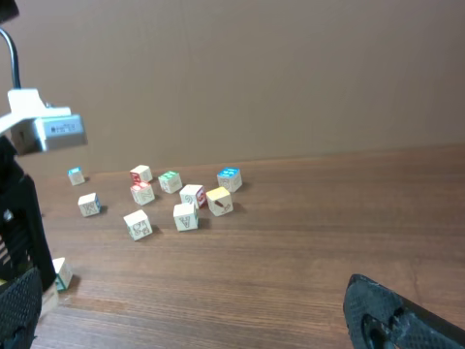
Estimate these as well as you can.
The gap between the jaw tips and the airplane cube at [184, 211] is about 36.0 cm.
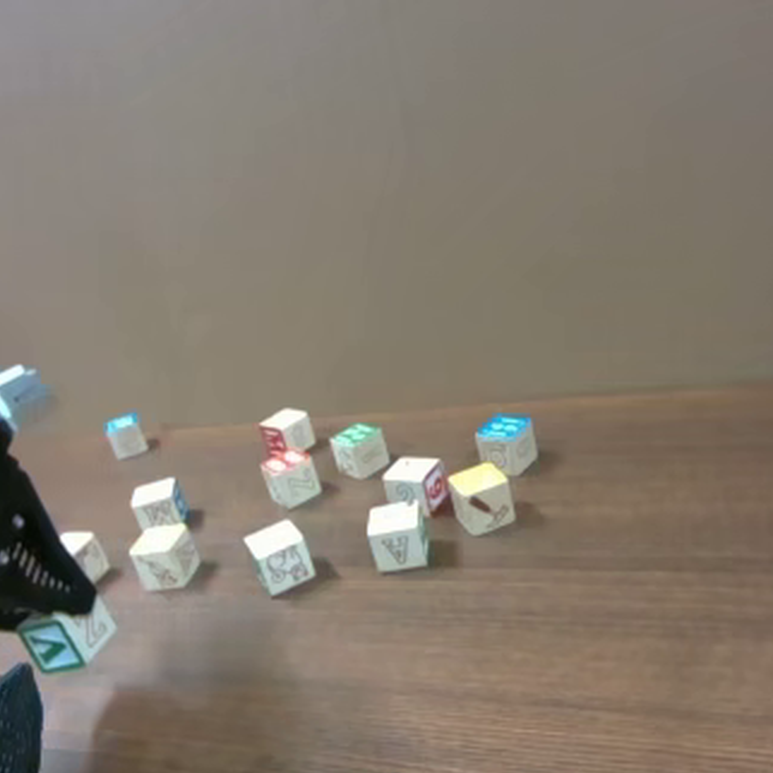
The gap between the jaw tips and the small wooden cube at [481, 483] is about 37.8 cm.
